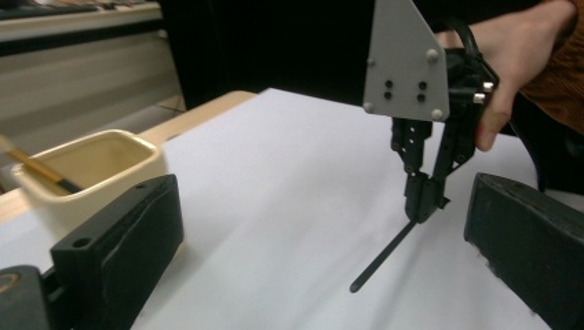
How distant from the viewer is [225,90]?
1543mm

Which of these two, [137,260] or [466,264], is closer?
[137,260]

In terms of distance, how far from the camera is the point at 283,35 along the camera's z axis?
1.211 metres

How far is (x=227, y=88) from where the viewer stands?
5.067 ft

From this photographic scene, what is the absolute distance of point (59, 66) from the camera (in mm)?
1228

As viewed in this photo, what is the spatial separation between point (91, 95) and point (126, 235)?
161.9cm

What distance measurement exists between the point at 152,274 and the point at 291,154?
1.203ft

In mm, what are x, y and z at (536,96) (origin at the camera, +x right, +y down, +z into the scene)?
(218, -61, 266)

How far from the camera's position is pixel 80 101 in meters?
1.334

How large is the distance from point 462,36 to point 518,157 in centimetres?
31.5

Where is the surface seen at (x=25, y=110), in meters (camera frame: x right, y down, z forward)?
(-1.048, -0.214, 1.164)

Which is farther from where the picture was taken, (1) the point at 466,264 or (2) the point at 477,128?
(1) the point at 466,264

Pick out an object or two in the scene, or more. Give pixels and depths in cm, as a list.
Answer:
- wooden brush handle (35, 168): 21.4 cm
- cream square ceramic cup (97, 171): 26.4 cm

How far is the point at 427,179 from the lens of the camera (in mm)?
248

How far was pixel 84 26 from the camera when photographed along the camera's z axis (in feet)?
4.013

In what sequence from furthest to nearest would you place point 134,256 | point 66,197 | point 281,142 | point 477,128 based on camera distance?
point 281,142 → point 477,128 → point 66,197 → point 134,256

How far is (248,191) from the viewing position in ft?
1.200

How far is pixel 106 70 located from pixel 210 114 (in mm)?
1127
